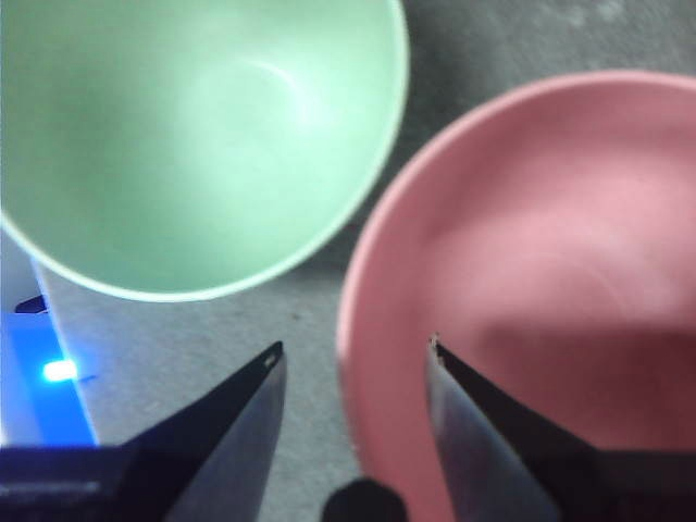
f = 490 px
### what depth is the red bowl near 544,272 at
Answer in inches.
Approximately 7.9 in.

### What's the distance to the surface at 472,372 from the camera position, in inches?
Approximately 4.4 in.

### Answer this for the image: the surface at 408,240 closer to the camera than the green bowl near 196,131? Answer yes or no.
Yes.

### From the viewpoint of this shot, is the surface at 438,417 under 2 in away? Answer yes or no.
No.

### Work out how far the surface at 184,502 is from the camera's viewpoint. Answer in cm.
Approximately 7.0 cm.

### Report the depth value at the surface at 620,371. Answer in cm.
Approximately 19.6 cm.

